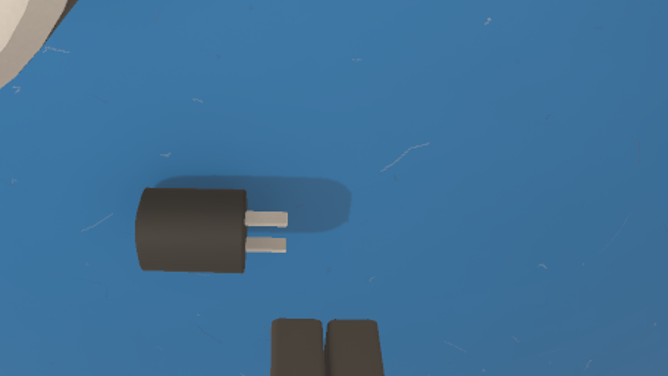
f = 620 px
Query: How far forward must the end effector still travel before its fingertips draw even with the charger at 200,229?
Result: About 3.2 inches along the axis.
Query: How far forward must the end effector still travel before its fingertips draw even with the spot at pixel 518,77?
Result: About 4.1 inches along the axis.
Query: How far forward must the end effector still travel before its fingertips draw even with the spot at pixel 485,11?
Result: About 4.1 inches along the axis.
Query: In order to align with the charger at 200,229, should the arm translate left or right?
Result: left
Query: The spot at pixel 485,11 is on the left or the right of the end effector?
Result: Pretty sure it's right.
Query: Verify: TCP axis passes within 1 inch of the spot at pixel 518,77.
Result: No
